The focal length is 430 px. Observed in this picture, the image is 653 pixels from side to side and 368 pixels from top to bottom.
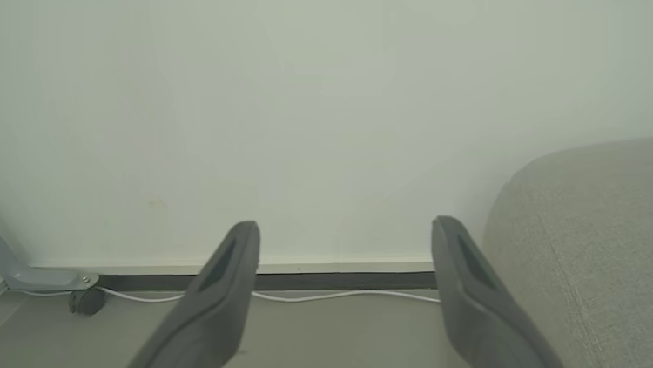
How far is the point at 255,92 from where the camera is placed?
64.8 centimetres

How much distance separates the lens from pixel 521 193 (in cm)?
44.4

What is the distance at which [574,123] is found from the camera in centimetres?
59.0

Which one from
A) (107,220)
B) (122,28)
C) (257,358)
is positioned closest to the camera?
(122,28)

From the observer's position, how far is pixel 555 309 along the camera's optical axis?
30.9 cm

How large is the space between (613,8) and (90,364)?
980 mm

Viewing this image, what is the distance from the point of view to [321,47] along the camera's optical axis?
59.6cm

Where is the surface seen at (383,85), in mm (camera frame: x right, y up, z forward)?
(80, 140, 610)

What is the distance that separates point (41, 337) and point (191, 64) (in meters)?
0.643

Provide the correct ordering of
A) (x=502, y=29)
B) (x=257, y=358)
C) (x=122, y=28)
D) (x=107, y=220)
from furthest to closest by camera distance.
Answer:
(x=107, y=220) > (x=257, y=358) > (x=122, y=28) > (x=502, y=29)

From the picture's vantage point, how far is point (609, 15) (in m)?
0.511

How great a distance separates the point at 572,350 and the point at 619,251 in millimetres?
87

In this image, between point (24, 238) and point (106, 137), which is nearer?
point (106, 137)

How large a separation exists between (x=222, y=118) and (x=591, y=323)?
566mm

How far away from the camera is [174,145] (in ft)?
2.378

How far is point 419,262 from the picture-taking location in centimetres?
76.7

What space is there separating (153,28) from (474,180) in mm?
528

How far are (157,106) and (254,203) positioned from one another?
0.223m

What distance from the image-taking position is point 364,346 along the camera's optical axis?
70.4 centimetres

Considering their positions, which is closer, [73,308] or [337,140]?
[337,140]

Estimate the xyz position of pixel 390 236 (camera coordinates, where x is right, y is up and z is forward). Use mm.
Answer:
(112, -92, 754)

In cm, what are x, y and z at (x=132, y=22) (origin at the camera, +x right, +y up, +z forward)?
(-27.8, 23.2, 62.4)

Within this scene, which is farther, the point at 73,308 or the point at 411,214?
the point at 73,308
